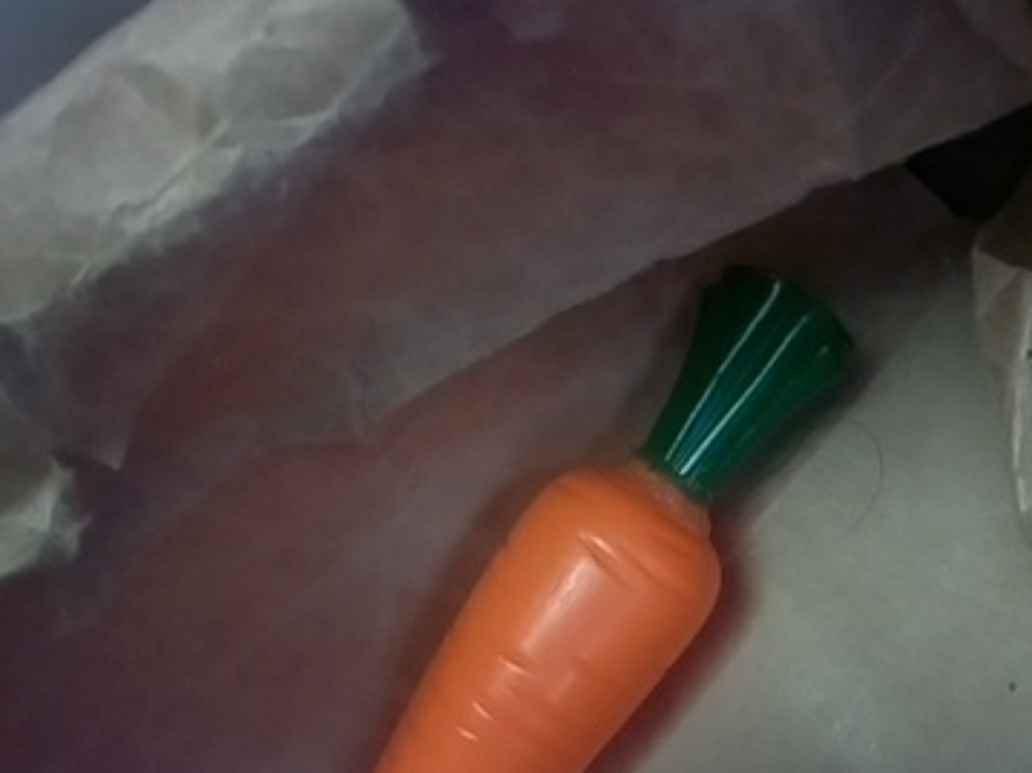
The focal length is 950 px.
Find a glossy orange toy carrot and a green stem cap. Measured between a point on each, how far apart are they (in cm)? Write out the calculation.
Glossy orange toy carrot: pixel (602, 584), depth ≈ 12.4 cm
Green stem cap: pixel (766, 354), depth ≈ 12.8 cm
Offset in the image plane ≈ 3.8 cm
Depth offset = 12.8 - 12.4 = 0.4 cm
Distance = √(offset in the image plane² + depth offset²) = √(3.8² + 0.4²) = 3.8 cm
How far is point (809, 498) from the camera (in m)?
0.142
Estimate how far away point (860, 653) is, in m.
0.135
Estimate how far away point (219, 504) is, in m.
0.116
